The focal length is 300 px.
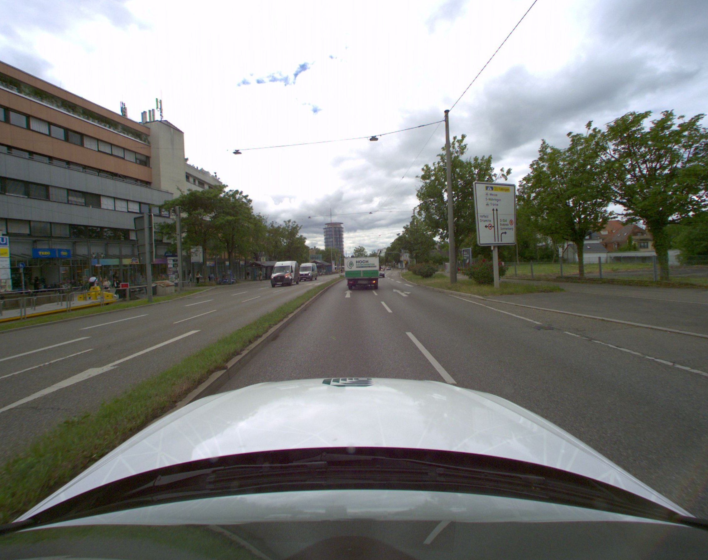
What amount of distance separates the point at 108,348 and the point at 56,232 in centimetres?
3632

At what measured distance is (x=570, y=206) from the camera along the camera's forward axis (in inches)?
652

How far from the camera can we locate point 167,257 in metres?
33.9

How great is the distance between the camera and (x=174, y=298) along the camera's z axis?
2093 centimetres

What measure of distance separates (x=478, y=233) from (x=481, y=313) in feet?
19.6

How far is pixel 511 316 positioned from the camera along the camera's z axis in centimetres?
890

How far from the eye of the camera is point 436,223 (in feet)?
67.8

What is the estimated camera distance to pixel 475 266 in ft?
57.8

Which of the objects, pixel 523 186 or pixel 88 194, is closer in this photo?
pixel 523 186

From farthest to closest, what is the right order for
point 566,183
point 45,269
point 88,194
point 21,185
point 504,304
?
point 88,194 > point 45,269 > point 21,185 > point 566,183 > point 504,304

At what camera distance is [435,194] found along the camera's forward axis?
21.0 metres

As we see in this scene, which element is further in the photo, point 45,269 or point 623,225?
point 45,269

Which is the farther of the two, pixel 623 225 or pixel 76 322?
pixel 623 225

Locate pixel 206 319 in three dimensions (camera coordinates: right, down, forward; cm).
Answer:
(-488, 128, 987)

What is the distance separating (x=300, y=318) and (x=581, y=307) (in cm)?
834

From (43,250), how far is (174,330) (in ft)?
101

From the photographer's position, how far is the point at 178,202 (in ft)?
100

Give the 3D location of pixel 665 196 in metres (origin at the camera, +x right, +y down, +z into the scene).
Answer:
(12.04, -3.23, 12.04)

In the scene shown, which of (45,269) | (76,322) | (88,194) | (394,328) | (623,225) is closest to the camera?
(394,328)

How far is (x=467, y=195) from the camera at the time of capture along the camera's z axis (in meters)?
20.1

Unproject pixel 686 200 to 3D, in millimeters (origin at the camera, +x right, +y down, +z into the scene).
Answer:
(13486, -3226, 12638)

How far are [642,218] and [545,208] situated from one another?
16.7 feet

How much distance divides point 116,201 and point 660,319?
159 feet
